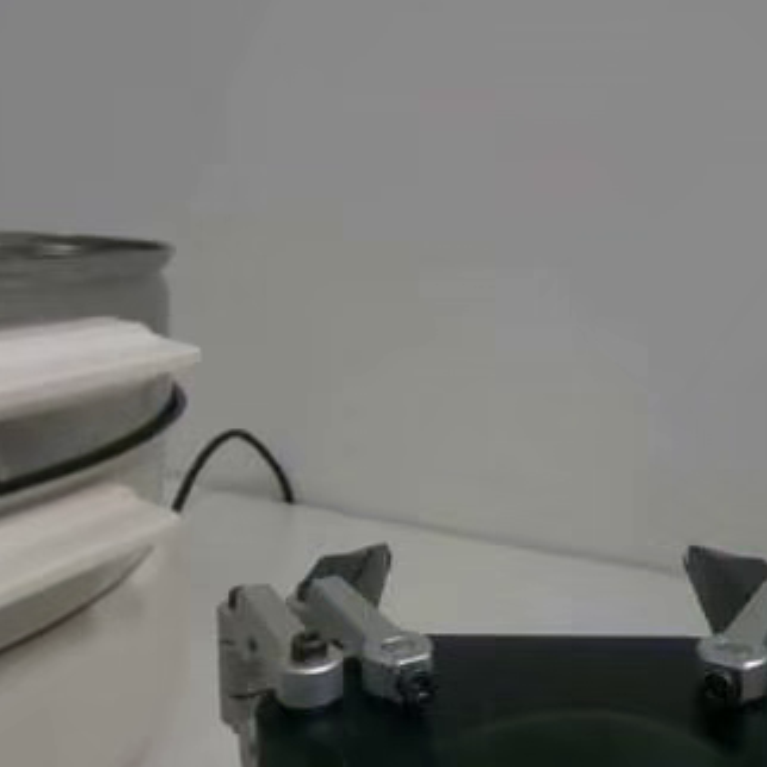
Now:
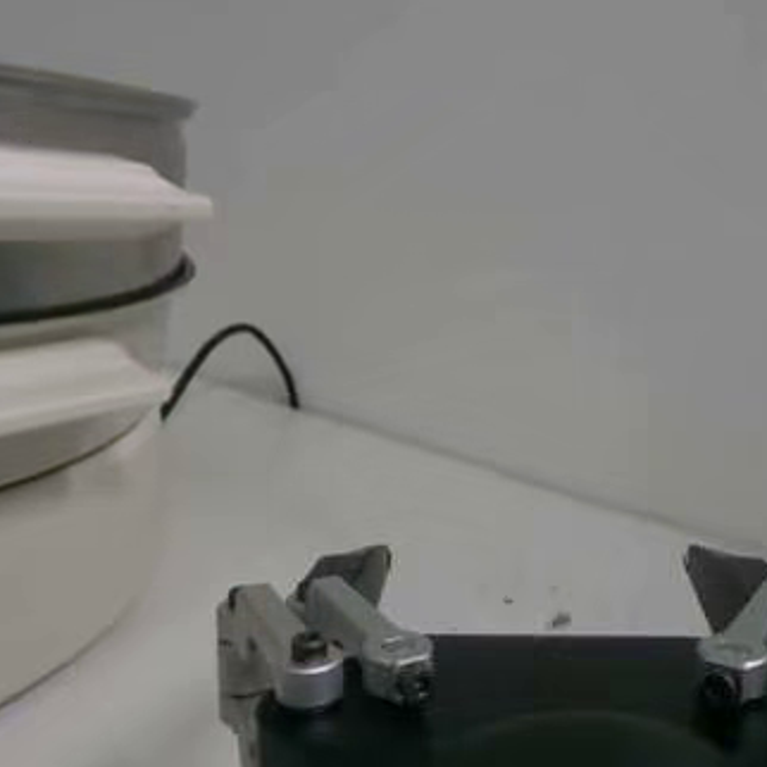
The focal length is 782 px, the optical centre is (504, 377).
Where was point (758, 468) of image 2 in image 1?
[741, 501]
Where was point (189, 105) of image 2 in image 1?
[167, 252]
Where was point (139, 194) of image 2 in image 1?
[134, 354]
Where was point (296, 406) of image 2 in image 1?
[292, 501]
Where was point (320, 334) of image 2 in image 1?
[308, 428]
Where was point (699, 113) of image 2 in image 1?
[634, 180]
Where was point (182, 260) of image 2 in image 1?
[173, 392]
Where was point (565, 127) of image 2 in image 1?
[513, 207]
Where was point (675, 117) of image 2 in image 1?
[613, 187]
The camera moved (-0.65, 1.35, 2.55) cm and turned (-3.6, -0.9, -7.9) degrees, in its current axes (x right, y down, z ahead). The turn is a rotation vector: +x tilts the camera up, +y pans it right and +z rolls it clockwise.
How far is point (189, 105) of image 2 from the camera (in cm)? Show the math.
In image 1: (167, 252)
Lens distortion: small
Corrected for the turn = (167, 252) rotated by (3.6, 0.9, 7.9) degrees = (201, 157)
Shift in y = 157 − 105 = 52 px
Pixels from centre = 157 − 377 = -220 px
Depth = (focal length × move down − pixels from centre × move ahead) / shift = (782 × 1.35 − (-220) × 2.55) / 52 = (1055.7 − (-561)) / 52 = 1616.7 / 52 = 31.1 cm
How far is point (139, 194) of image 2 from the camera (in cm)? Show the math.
In image 1: (134, 354)
Lens distortion: small
Corrected for the turn = (134, 354) rotated by (3.6, 0.9, 7.9) degrees = (157, 255)
Shift in y = 255 − 194 = 61 px
Pixels from centre = 255 − 377 = -122 px
Depth = (focal length × move down − pixels from centre × move ahead) / shift = (782 × 1.35 − (-122) × 2.55) / 61 = (1055.7 − (-311.1)) / 61 = 1366.8 / 61 = 22.4 cm
